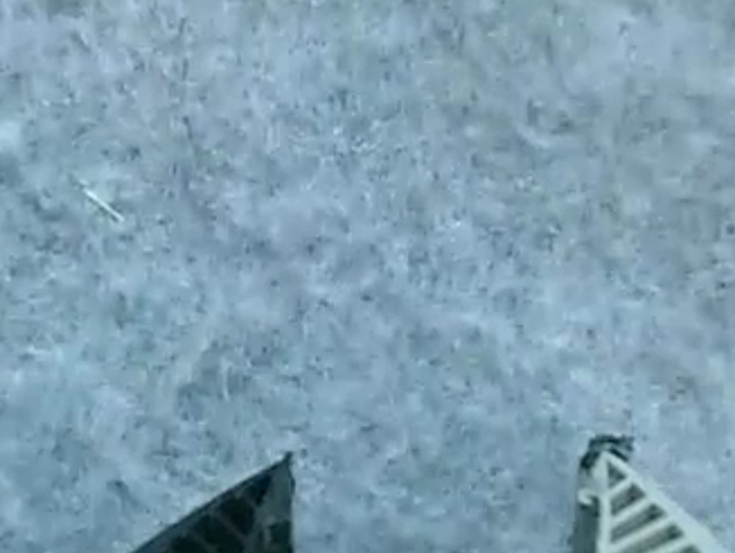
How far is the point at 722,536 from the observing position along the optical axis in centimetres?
13.0

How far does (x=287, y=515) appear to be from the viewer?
126mm

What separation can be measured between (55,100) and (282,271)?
0.130ft

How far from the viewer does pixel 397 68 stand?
139 mm

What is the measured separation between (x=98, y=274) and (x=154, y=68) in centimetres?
2.9

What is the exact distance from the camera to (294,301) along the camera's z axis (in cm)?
13.6

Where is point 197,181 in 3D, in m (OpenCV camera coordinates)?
(-0.023, -0.013, 0.139)

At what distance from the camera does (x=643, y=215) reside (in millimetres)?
136

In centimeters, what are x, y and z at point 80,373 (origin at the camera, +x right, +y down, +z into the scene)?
(-3.9, 1.3, 13.6)

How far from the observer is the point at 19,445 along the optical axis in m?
0.14

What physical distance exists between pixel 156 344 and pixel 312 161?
32 millimetres

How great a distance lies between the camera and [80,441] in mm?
135

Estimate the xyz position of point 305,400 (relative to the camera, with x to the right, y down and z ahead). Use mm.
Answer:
(-8, 17, 135)

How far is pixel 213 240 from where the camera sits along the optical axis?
13.8 cm

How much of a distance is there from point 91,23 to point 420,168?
5.0cm

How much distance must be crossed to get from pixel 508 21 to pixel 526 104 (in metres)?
0.01

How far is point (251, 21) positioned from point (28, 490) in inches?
2.77

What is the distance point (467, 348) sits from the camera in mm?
134
